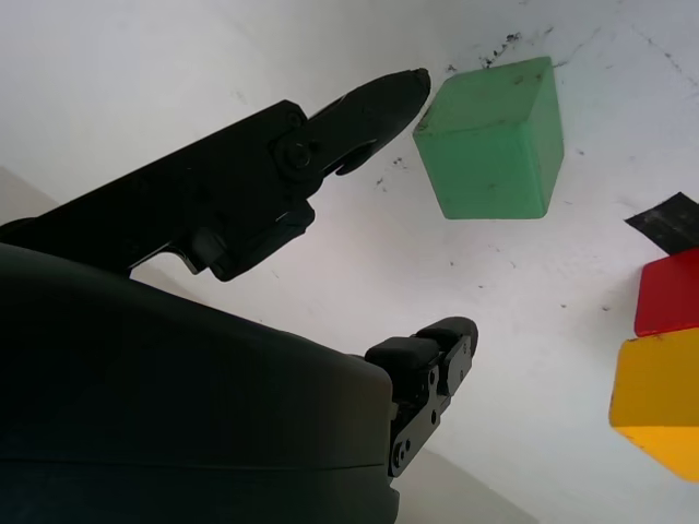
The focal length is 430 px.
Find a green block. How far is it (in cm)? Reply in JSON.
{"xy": [494, 138], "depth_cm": 16.2}
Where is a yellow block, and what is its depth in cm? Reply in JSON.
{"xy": [659, 403], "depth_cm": 17.8}
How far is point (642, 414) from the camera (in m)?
0.18
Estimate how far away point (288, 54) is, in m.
0.24
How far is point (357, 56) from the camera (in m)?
0.22
